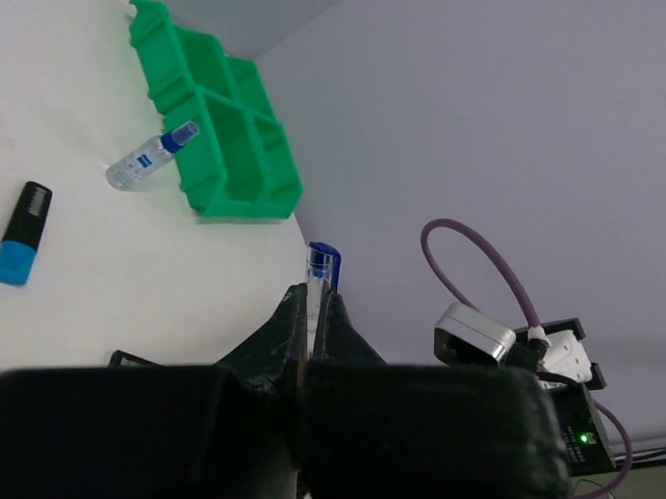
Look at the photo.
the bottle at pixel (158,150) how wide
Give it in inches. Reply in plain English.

To fit around the bottle at pixel (158,150), the fingers should spread 1.2 in.

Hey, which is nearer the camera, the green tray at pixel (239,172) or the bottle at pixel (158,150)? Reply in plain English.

Comparing the green tray at pixel (239,172) with the bottle at pixel (158,150), the nearer to the camera is the bottle.

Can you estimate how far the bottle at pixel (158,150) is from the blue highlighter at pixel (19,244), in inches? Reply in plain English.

The blue highlighter at pixel (19,244) and the bottle at pixel (158,150) are 6.5 in apart.

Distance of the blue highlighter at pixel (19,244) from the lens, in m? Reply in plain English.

The blue highlighter at pixel (19,244) is at a depth of 0.349 m.

